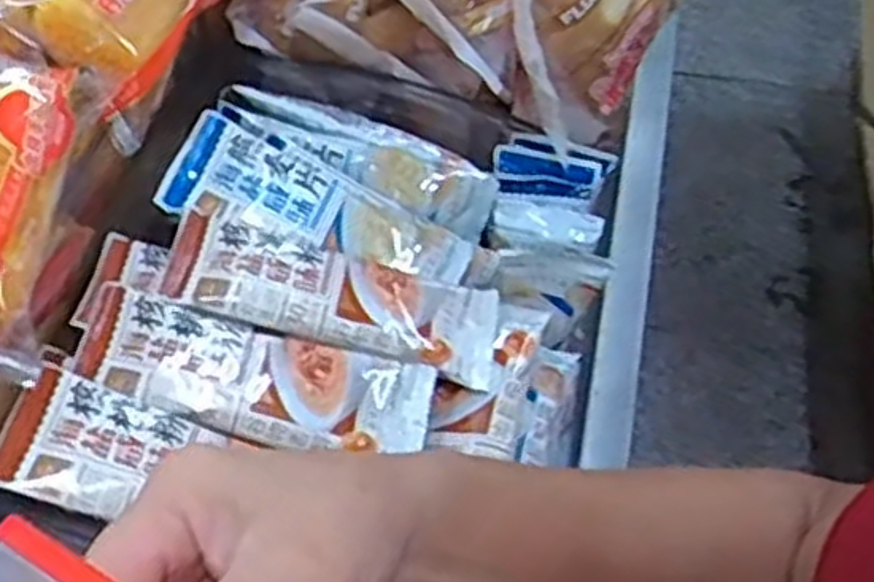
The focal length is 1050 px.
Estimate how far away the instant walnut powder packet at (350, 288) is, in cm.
52.4
